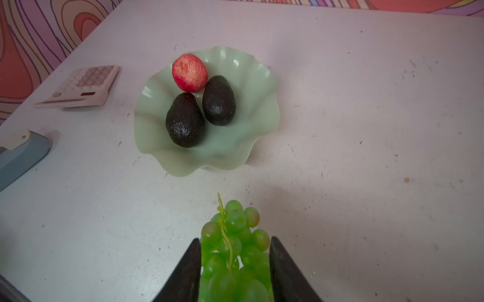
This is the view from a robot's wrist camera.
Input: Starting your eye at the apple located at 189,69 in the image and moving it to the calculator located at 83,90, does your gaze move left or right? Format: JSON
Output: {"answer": "left"}
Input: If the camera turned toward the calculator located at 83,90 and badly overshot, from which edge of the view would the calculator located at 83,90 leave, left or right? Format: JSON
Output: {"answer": "right"}
